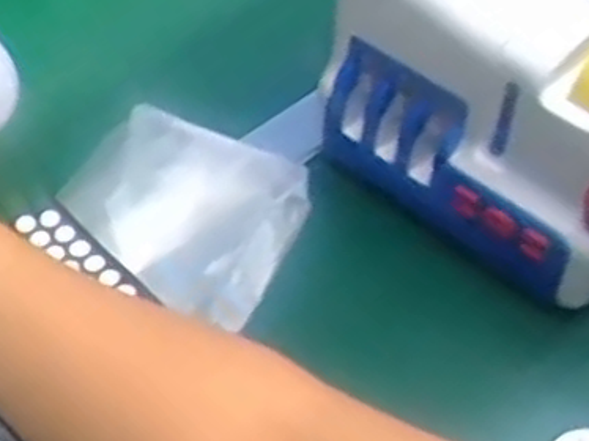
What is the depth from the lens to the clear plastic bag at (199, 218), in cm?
55.6
